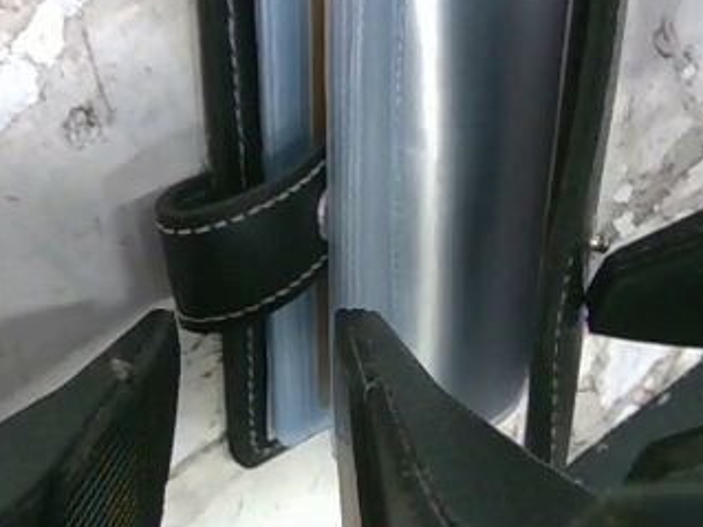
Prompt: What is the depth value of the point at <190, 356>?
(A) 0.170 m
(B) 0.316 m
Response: A

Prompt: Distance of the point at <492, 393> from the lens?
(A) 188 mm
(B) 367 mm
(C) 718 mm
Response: A

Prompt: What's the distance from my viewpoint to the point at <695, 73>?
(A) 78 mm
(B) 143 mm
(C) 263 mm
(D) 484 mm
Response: C

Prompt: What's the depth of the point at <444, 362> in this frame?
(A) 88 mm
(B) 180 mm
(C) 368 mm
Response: B

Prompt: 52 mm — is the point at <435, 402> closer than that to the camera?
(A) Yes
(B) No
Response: B

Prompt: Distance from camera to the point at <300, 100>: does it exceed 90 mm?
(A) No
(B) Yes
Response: B

